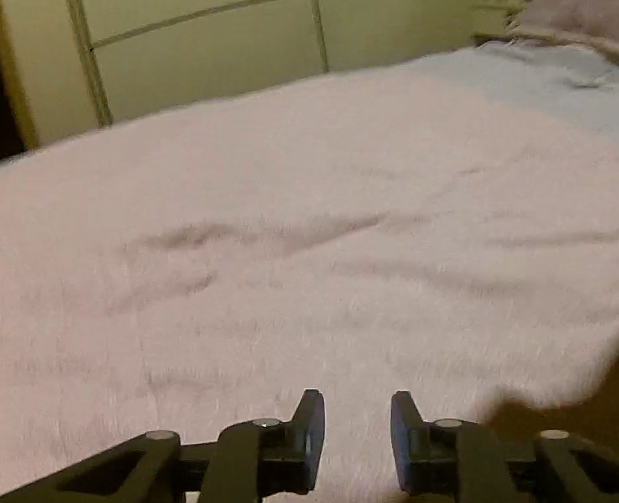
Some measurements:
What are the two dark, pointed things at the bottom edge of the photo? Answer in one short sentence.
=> They are the gripper's fingers.
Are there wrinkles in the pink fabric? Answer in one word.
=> Yes
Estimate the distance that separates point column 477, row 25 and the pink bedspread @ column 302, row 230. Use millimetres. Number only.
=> 1627
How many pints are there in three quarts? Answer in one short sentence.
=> There are six pints in three quarts.
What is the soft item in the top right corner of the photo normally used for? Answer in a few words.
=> Resting your head on
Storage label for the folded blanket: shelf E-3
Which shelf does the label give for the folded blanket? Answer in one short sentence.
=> The label gives shelf E-3.
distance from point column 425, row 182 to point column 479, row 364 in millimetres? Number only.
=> 236
